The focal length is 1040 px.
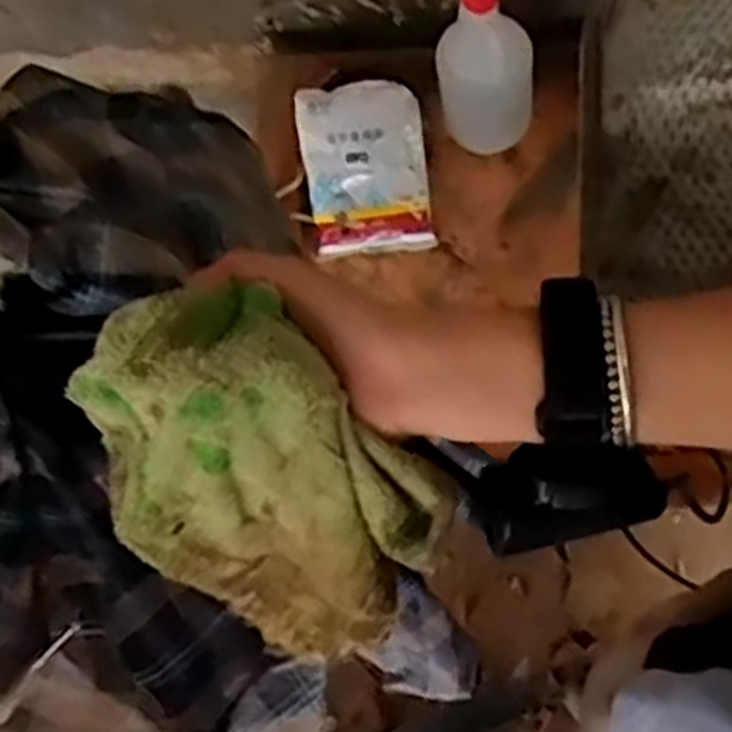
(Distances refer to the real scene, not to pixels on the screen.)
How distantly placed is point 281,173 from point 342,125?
0.257 feet

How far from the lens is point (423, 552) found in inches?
16.00

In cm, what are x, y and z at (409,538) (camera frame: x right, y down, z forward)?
(1.7, 6.8, 40.7)

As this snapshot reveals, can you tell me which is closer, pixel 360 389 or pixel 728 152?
pixel 360 389

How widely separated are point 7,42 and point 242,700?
86.7 cm

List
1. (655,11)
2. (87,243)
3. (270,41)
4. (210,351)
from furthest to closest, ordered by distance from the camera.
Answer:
(270,41), (655,11), (87,243), (210,351)

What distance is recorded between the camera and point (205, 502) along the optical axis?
401 mm

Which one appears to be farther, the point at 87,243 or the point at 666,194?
the point at 666,194

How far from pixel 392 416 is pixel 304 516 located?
0.166 ft

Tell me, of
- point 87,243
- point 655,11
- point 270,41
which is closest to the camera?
point 87,243

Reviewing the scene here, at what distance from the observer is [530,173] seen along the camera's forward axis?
1.01m

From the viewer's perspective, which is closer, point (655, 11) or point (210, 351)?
point (210, 351)

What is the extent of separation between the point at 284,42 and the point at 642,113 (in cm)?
37.1

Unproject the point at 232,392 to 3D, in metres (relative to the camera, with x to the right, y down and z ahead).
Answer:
(-0.049, 0.010, 0.382)

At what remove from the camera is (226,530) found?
1.349ft

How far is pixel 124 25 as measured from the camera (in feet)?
3.60

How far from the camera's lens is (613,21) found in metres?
0.95

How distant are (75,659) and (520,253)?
0.67 meters

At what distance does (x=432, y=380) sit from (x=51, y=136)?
21.6cm

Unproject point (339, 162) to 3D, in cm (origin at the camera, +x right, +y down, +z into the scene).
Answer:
(-2.5, -19.6, 100.0)

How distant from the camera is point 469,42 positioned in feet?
2.93

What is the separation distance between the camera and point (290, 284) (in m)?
0.42

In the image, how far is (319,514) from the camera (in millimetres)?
395
